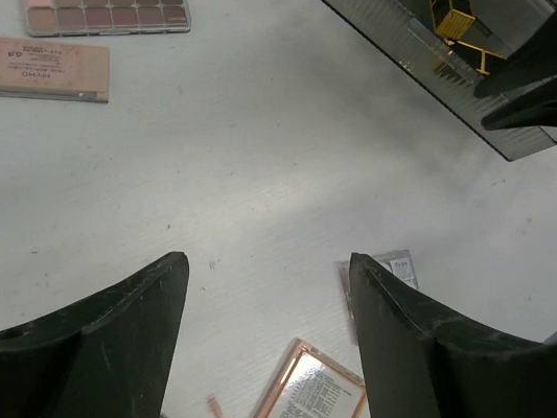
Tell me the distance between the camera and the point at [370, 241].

Looks like 0.365 meters.

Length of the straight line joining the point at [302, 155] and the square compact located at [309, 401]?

They're about 0.203 meters apart.

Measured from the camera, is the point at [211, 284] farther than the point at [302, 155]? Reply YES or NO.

NO

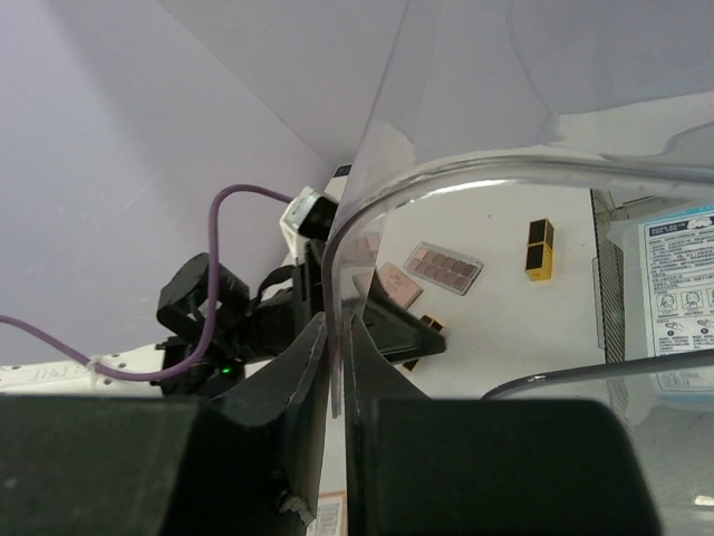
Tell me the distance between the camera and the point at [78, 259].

Looks like 0.774 meters.

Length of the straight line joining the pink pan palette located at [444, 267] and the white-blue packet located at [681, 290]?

They're about 0.376 meters apart.

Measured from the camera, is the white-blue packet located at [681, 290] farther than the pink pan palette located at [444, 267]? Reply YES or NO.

NO

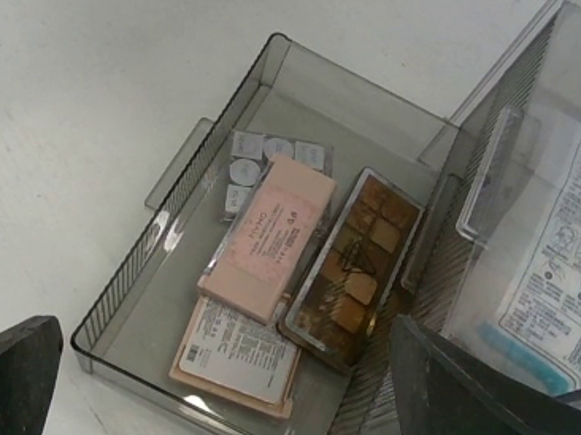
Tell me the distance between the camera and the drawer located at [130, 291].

Looks like 0.359 meters.

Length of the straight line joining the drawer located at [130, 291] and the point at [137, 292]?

They're about 0.004 meters apart.

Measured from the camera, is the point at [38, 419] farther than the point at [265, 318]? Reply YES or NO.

NO

